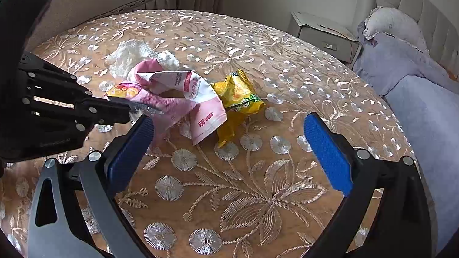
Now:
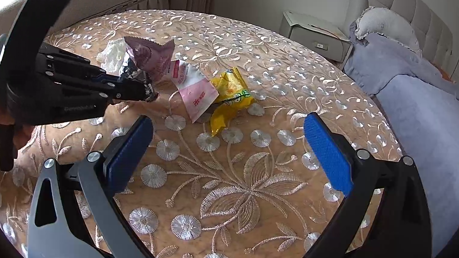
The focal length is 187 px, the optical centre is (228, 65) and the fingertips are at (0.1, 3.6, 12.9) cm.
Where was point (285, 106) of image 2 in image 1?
[303, 110]
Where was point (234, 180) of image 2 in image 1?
[254, 190]
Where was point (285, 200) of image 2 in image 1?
[306, 208]
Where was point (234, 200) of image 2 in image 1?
[255, 212]
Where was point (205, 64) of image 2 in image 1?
[219, 66]
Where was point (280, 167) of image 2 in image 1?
[301, 175]
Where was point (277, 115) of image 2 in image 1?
[295, 120]
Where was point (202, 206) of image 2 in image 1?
[222, 219]
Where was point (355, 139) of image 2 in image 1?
[372, 143]
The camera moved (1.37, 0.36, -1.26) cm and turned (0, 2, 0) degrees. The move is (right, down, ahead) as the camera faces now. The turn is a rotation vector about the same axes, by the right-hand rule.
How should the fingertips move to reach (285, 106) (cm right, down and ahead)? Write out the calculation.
In image 1: (303, 110)
Lens distortion: too large to triangulate
Estimated depth ≈ 26.1 cm
Right of the camera ≈ 8.3 cm
Down from the camera ≈ 6.0 cm
Offset = (right, down, depth) - fingertips = (8.3, 6.0, 26.1) - (0.1, 3.6, 12.9) = (8.2, 2.4, 13.2) cm
Is that point where the fingertips would close? no
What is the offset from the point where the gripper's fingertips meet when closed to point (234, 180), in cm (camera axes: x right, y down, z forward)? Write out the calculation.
In image 1: (254, 190)
Lens distortion: too large to triangulate
Estimated depth ≈ 15.4 cm
Right of the camera ≈ 0.5 cm
Down from the camera ≈ 11.1 cm
Offset = (right, down, depth) - fingertips = (0.5, 11.1, 15.4) - (0.1, 3.6, 12.9) = (0.4, 7.5, 2.5) cm
Is that point where the fingertips would close? no
